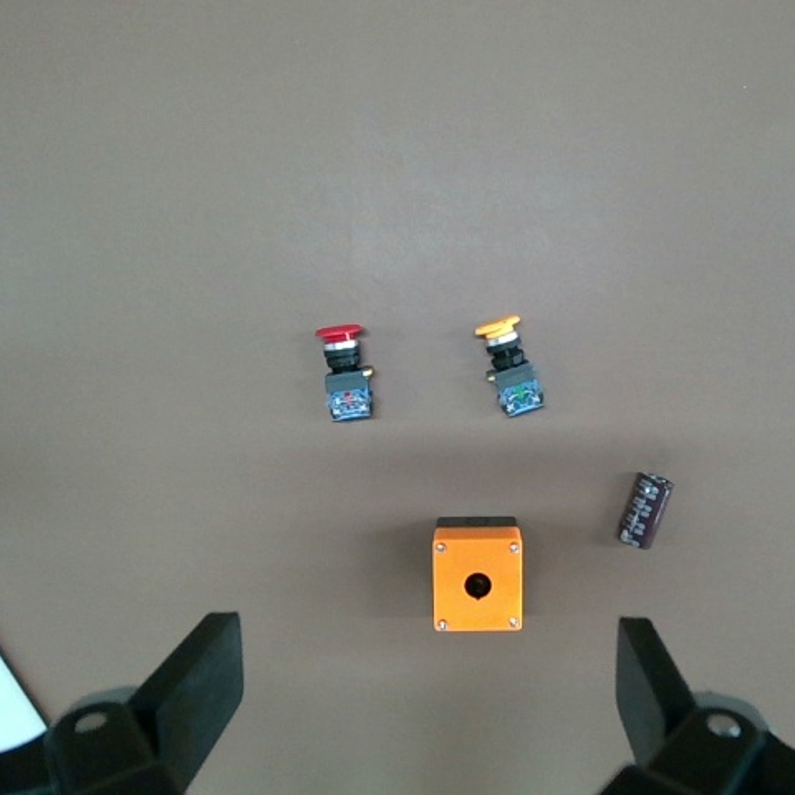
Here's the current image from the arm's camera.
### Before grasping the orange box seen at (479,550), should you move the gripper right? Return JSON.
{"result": true}

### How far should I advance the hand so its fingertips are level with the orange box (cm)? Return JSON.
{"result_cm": 34.1}

